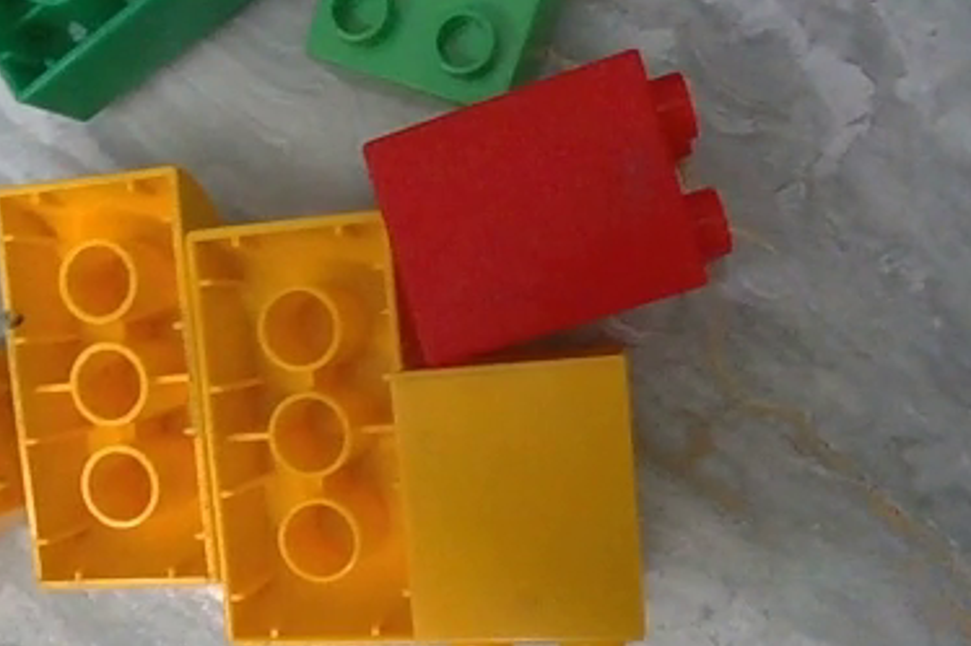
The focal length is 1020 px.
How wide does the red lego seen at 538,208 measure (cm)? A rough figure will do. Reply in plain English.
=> Approximately 4 cm.
